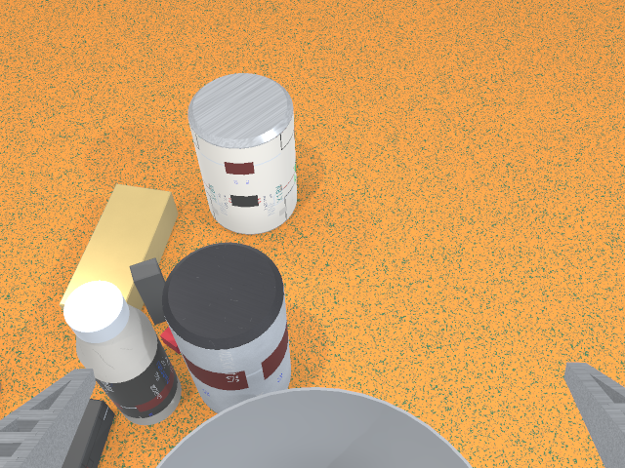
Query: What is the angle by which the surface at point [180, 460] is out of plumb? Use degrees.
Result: 12°
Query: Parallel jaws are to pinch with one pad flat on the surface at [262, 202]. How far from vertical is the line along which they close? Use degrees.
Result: 90°
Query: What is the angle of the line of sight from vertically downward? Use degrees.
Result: 35°
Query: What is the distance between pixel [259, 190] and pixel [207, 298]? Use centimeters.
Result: 14.1 centimeters
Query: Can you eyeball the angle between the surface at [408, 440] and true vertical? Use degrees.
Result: 14°
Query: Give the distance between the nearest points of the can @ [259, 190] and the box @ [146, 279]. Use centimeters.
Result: 7.4 centimeters
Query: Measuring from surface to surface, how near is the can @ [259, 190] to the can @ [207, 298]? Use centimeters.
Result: 8.4 centimeters
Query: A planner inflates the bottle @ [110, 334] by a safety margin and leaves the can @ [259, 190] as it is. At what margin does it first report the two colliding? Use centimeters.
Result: 12.1 centimeters
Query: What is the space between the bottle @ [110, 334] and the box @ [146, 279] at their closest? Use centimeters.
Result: 3.1 centimeters
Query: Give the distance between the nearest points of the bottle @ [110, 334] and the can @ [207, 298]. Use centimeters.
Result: 1.1 centimeters
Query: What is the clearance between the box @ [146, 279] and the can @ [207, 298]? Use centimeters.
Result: 3.6 centimeters
